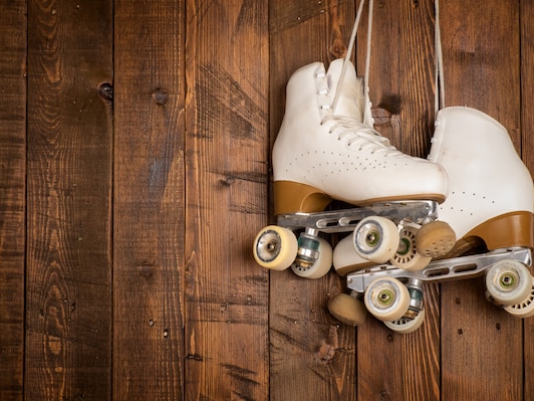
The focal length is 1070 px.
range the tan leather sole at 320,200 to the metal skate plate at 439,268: 0.2 metres
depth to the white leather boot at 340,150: 1.4 metres
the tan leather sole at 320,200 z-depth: 1.5 metres
